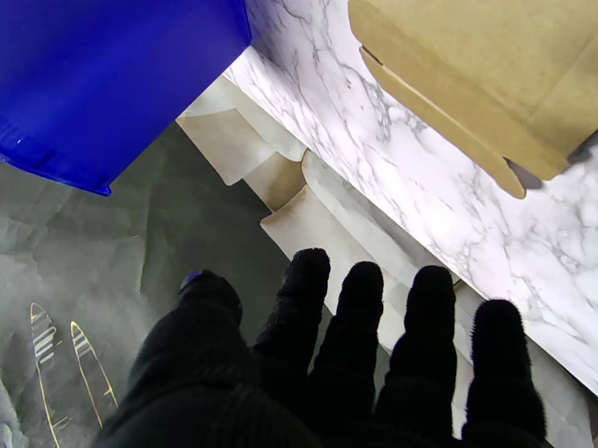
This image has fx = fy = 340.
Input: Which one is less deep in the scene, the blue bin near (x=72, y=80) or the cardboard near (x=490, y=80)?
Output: It looks like the cardboard is nearer.
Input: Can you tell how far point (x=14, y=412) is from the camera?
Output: It's 705mm away.
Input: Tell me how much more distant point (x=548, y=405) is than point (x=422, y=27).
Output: Estimated 386mm.
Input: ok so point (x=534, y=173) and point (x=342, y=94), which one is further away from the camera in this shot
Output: Point (x=342, y=94) is deeper.
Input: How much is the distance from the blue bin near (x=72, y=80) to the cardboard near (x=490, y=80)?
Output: Roughly 297mm.
